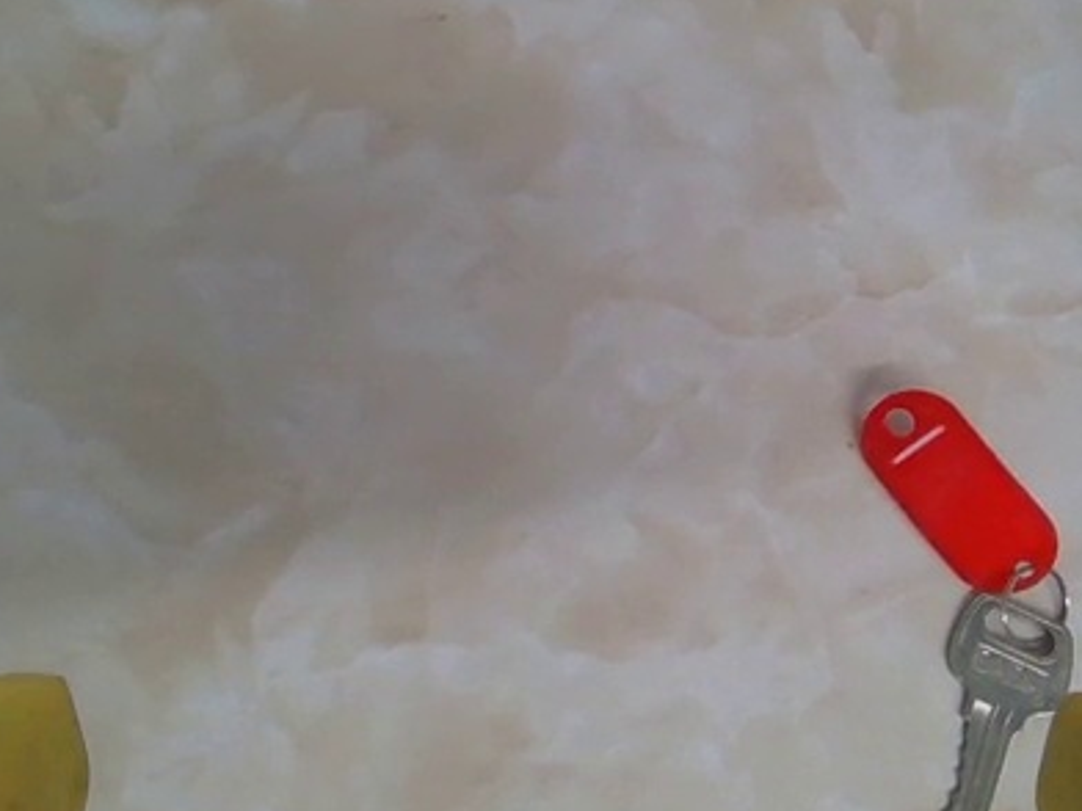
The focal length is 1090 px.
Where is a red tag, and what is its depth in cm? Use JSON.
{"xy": [926, 456], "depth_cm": 22.6}
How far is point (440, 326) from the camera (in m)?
0.23
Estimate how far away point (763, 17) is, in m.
0.26
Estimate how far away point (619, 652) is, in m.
0.22
